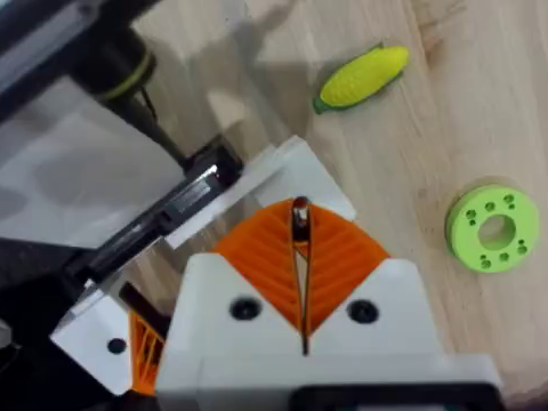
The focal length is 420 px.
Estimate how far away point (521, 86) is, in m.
0.390
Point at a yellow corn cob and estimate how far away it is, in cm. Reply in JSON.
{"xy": [362, 78], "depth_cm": 35.2}
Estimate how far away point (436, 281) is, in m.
0.441
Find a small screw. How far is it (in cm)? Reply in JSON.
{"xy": [299, 211], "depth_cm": 18.7}
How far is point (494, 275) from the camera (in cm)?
44.4
